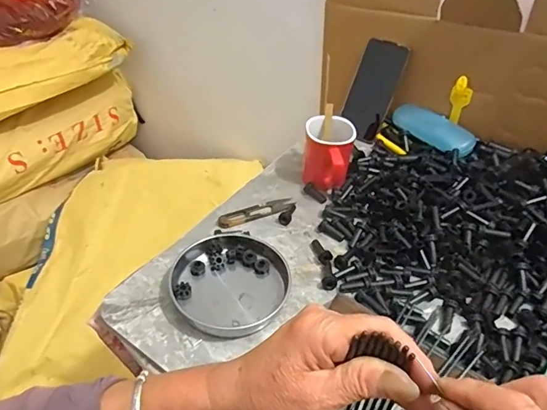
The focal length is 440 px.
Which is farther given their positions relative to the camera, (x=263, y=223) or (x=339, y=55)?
(x=339, y=55)

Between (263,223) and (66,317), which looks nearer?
(263,223)

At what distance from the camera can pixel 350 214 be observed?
657mm

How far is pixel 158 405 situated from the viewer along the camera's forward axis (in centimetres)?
27.7

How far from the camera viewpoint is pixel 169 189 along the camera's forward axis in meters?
1.106

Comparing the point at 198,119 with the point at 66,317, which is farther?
the point at 198,119

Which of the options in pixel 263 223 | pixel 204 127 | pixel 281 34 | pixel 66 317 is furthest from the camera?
pixel 204 127

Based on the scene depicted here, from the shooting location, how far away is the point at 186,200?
1.092 meters

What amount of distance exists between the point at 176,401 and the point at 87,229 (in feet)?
2.950

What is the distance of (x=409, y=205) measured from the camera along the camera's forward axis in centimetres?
63.2

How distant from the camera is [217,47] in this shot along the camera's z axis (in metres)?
1.620

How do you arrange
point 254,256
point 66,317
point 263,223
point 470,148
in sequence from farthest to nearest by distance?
point 66,317 → point 470,148 → point 263,223 → point 254,256

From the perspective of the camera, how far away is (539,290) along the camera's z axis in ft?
1.831

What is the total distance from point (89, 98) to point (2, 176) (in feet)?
1.085

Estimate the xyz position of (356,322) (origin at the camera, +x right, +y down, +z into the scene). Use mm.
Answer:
(47, 68, 256)

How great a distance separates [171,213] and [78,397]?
2.636 feet

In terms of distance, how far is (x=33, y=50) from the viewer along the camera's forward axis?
41.63 inches

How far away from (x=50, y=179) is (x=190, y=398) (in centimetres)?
106.9

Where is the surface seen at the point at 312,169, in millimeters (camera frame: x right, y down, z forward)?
(60, -55, 692)

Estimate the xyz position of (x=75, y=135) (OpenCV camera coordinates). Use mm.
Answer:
(-533, -185, 1176)

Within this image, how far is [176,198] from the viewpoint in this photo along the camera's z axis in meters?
1.097

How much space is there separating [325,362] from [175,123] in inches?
63.62

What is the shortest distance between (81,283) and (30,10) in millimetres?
678
